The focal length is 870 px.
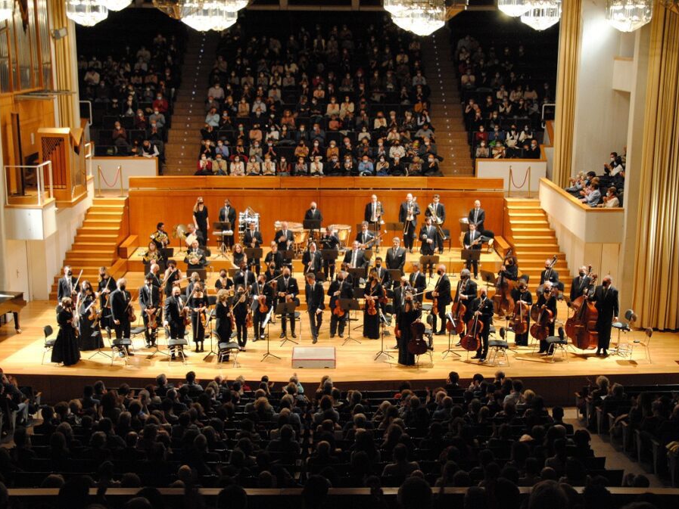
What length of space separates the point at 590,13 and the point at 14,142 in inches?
478

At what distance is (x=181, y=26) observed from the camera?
26024 millimetres

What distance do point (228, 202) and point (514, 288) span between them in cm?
680

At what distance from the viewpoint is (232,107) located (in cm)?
2209

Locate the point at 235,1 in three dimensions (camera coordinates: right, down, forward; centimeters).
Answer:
(-131, -319, 1098)

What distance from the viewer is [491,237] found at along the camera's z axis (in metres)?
18.6

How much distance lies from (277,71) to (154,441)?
636 inches

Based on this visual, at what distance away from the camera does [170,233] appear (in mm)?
20078

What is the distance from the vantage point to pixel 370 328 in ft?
50.0

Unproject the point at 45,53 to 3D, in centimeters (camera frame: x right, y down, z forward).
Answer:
(-636, -436, 1882)

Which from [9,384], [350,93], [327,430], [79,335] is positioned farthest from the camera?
[350,93]

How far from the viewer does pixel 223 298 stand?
13673mm

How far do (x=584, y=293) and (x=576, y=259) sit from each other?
376 centimetres

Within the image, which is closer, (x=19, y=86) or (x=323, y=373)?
(x=323, y=373)

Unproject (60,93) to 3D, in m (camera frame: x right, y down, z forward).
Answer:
(-5.71, -3.30, 17.78)

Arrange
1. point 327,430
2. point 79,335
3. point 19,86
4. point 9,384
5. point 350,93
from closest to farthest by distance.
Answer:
point 327,430 < point 9,384 < point 79,335 < point 19,86 < point 350,93

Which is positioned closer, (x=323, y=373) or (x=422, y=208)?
(x=323, y=373)

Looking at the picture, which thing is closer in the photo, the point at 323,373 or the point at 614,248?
the point at 323,373

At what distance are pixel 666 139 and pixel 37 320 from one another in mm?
11746

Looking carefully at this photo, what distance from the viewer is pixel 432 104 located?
23.9 meters

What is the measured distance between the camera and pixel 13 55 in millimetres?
16870

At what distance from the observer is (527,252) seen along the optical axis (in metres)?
18.8

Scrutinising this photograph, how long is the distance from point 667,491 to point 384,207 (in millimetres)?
14838
